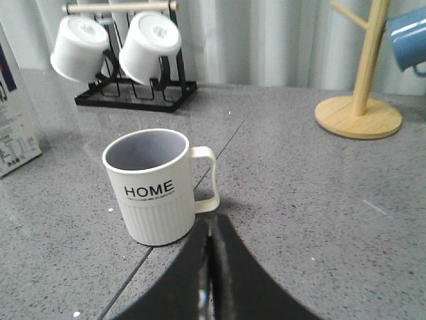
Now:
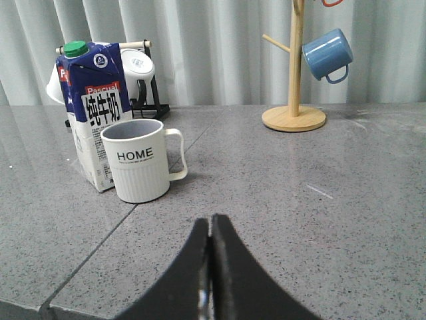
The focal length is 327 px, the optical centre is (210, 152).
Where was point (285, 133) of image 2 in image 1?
[347, 139]
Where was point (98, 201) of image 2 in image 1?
[102, 235]
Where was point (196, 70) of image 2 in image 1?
[231, 39]
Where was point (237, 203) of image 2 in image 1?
[289, 264]
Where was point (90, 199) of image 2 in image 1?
[93, 230]
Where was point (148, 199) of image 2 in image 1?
[166, 242]
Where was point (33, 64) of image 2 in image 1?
[42, 20]
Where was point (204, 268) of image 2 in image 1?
on the gripper
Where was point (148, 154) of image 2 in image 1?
[166, 189]
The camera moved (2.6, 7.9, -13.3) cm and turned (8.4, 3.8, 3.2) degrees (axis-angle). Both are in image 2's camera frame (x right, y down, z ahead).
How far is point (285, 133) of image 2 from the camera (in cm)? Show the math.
Match in image 1: (347, 139)
Lens distortion: small
With the camera's turn undone = (347, 139) rotated by (-8.4, -3.8, -3.2) degrees = (323, 180)
Parallax in y = 180 - 133 = 47 px
Pixels from centre = 180 - 152 = 28 px
Depth = (focal length * move down - pixels from centre * move ahead) / parallax = (327 * 7.9 - 28 * (-13.3)) / 47 = (2583.3 - (-372.4)) / 47 = 2955.7 / 47 = 62.9 cm
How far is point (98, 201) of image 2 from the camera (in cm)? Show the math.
Match in image 1: (102, 235)
Lens distortion: small
With the camera's turn undone = (102, 235) rotated by (-8.4, -3.8, -3.2) degrees = (78, 298)
Parallax in y = 298 - 201 = 97 px
Pixels from centre = 298 - 152 = 146 px
Depth = (focal length * move down - pixels from centre * move ahead) / parallax = (327 * 7.9 - 146 * (-13.3)) / 97 = (2583.3 - (-1941.8)) / 97 = 4525.1 / 97 = 46.7 cm
